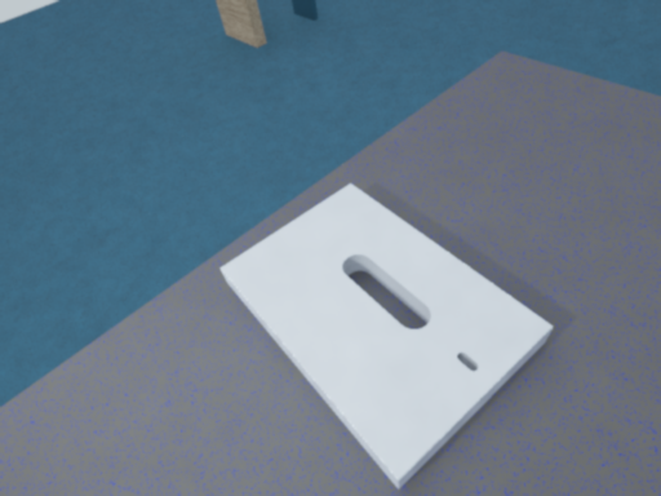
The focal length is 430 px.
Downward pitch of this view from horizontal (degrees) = 49
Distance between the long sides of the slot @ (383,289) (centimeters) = 2.5
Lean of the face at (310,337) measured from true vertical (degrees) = 90
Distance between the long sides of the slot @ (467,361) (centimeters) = 0.7
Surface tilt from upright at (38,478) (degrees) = 90
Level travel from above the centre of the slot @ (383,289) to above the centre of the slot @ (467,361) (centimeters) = 8.2
